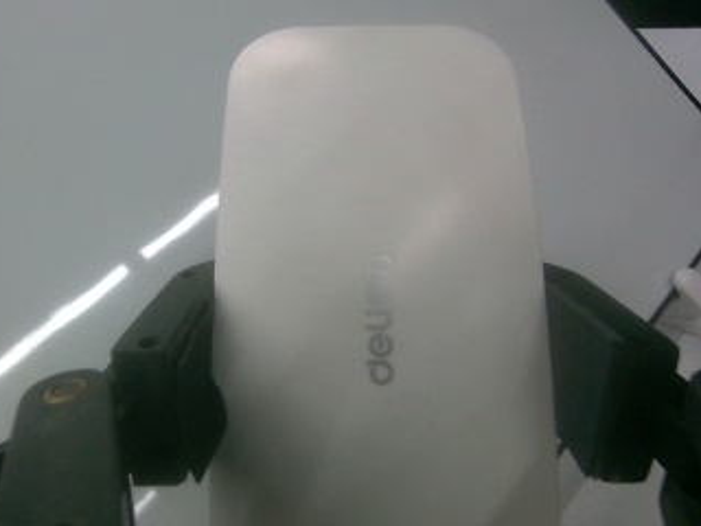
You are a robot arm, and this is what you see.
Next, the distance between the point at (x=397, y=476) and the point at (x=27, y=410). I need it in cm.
Approximately 5.4 cm
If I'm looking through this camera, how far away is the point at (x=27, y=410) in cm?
Approximately 5.8 cm
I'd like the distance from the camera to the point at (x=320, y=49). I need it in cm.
Approximately 9.0 cm
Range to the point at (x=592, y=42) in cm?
Approximately 22.9 cm
